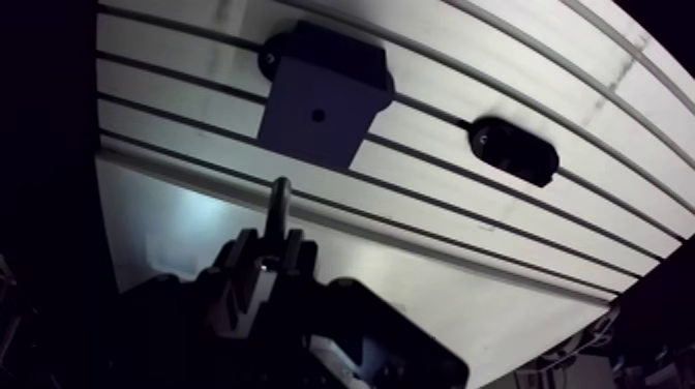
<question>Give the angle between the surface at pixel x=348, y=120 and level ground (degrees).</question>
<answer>1</answer>
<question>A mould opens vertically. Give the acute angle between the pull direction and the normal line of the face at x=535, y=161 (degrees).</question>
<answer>69</answer>
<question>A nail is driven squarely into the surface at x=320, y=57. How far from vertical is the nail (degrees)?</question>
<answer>87</answer>
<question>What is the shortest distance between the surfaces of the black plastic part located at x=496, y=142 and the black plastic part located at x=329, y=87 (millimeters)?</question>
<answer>85</answer>
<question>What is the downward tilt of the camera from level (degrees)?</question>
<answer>48</answer>
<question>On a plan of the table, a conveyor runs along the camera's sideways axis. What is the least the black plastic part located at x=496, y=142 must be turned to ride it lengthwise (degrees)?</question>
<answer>7</answer>
